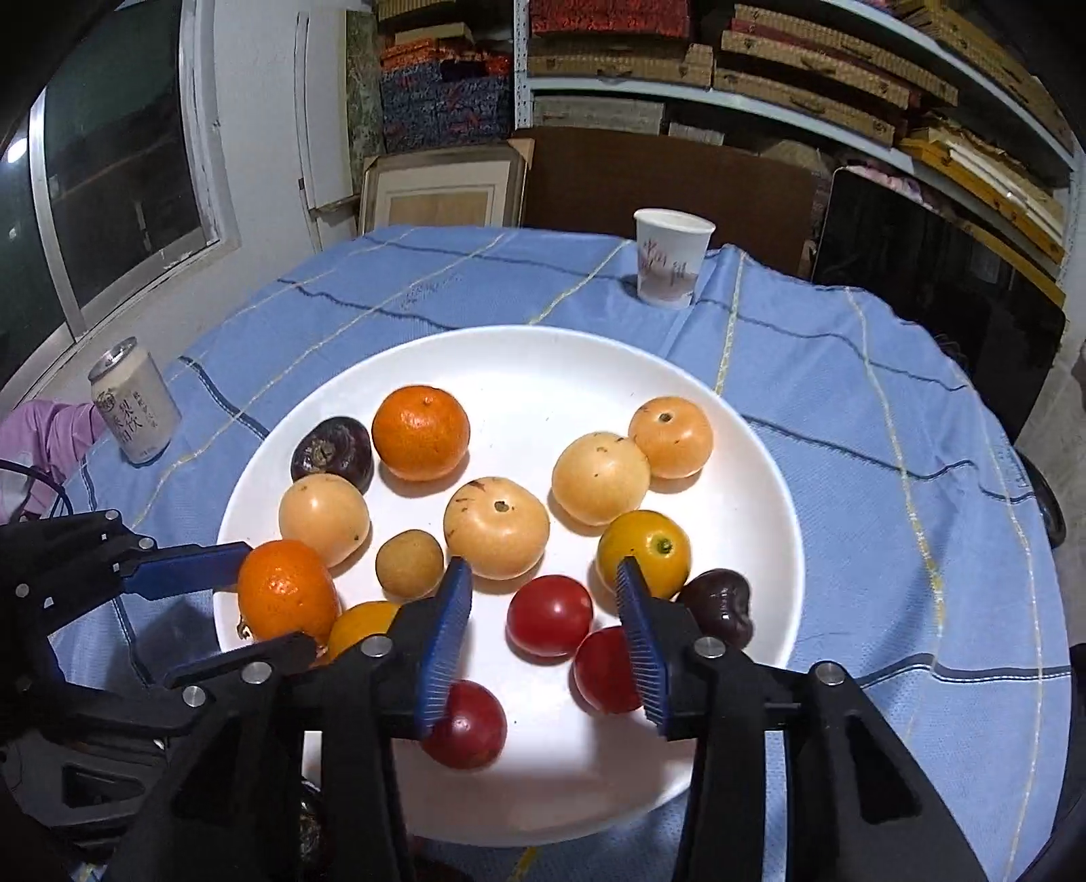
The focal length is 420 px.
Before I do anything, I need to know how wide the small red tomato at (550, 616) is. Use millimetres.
30

